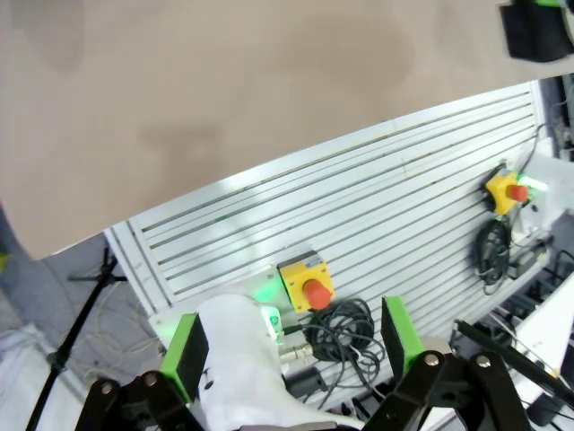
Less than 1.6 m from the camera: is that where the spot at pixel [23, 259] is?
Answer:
yes
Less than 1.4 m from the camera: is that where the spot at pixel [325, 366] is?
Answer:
yes
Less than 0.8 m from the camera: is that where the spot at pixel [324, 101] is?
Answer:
yes
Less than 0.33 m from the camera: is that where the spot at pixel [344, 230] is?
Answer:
no
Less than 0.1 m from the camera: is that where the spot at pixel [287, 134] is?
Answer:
no
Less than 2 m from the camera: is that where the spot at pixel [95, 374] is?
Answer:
yes
